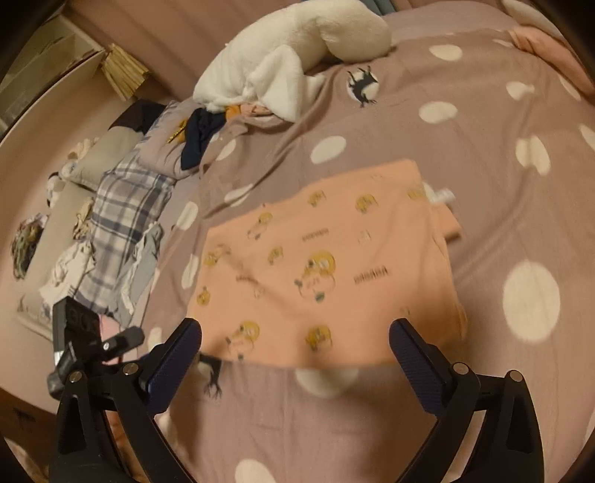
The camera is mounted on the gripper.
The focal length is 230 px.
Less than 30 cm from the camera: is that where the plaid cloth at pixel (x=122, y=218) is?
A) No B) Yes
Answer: A
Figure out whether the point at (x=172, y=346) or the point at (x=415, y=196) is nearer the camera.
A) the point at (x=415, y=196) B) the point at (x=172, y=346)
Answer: B
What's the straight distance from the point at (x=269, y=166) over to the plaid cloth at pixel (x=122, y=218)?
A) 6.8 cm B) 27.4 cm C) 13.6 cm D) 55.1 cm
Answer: D
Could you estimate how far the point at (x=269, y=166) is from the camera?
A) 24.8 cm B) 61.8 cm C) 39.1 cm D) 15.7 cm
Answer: C
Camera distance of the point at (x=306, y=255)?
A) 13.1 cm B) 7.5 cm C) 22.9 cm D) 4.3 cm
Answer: C
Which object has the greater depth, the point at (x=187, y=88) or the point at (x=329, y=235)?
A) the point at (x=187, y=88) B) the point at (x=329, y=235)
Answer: A
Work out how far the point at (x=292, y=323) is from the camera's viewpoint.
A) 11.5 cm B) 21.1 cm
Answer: B
